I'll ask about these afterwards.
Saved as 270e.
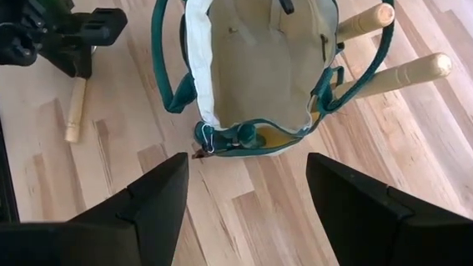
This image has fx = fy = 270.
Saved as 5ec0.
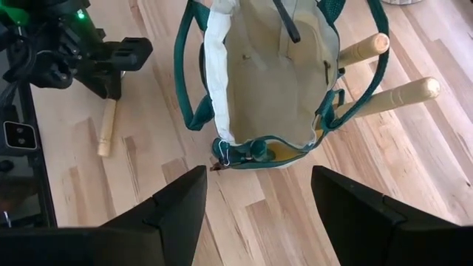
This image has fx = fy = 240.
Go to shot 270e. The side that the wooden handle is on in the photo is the right.
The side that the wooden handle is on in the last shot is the right.
